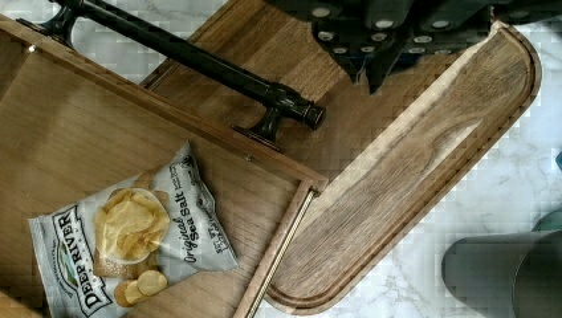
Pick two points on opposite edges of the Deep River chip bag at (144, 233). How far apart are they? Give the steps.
Real size: about 17.2 cm
Endpoints: (42, 277), (213, 204)
Size in pixels = sqrt((213 - 42)^2 + (277 - 204)^2) = 186 px
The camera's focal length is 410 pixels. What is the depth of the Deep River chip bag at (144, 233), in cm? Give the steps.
Distance from the camera = focal length * real size / size in pixels = 410 * 17.2 / 186 = 37.9 cm
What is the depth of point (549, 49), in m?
0.452
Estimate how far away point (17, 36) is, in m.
0.391
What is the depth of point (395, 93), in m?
0.442
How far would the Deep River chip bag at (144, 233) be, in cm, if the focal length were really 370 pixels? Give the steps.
Distance from the camera = focal length * real size / size in pixels = 370 * 17.2 / 186 = 34.2 cm
